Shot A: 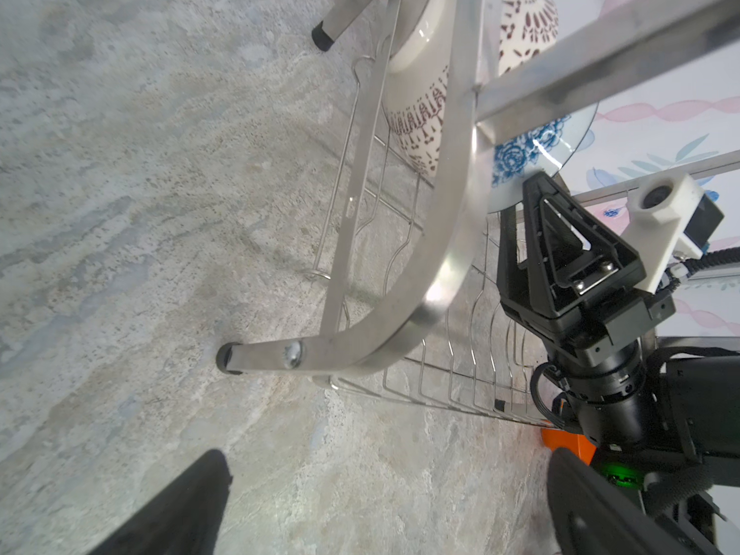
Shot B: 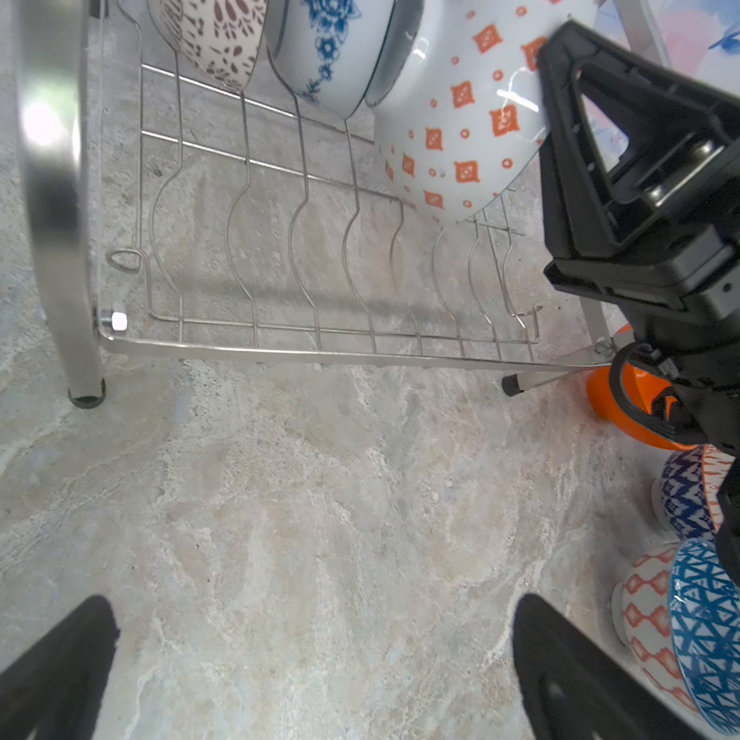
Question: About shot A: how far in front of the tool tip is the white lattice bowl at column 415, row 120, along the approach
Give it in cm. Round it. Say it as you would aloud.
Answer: Fourteen centimetres

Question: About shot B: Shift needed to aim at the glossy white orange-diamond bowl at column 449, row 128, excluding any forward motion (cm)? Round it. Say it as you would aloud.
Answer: Right by six centimetres; up by ten centimetres

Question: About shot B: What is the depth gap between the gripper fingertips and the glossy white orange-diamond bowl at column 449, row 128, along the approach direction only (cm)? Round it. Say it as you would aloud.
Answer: Fourteen centimetres

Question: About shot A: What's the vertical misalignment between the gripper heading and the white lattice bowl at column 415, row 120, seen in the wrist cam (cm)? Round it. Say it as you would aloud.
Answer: Up by eight centimetres

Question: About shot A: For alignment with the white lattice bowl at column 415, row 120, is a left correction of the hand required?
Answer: No

